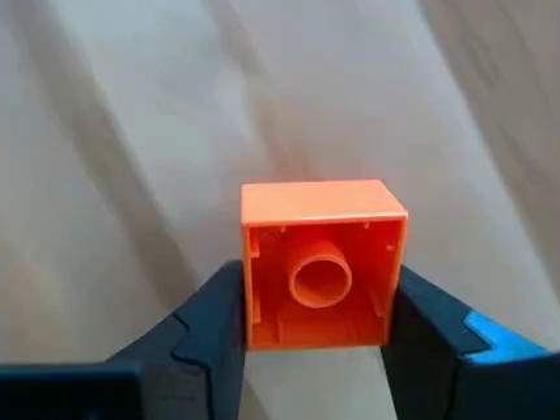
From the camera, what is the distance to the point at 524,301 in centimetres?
11.7

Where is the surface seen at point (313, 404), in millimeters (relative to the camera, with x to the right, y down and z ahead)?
(10, 56, 123)

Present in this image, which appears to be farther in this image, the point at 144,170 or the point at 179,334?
the point at 144,170

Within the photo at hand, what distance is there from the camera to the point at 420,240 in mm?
116

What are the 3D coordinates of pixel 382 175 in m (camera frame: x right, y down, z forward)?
(0.028, -0.009, 0.115)

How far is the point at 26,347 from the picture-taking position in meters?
0.124

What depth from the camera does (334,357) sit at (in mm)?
121

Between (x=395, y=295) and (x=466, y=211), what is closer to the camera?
(x=395, y=295)

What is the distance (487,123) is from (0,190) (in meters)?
0.136

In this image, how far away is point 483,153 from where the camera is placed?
0.113m

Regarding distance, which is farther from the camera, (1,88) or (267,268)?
(1,88)

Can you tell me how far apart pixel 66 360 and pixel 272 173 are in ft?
0.273

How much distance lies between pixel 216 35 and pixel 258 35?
0.011m

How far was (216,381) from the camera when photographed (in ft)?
0.218

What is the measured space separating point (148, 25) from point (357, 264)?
3.29 inches

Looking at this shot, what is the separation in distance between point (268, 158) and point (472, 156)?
5.4 cm

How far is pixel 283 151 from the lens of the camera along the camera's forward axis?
0.378 feet

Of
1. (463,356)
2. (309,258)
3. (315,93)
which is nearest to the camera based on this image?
(463,356)

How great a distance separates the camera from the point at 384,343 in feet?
0.295

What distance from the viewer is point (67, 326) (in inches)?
4.85

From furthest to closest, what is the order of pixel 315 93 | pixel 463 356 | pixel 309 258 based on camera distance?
pixel 315 93, pixel 309 258, pixel 463 356

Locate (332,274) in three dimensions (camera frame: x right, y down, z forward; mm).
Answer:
(11, 13, 89)
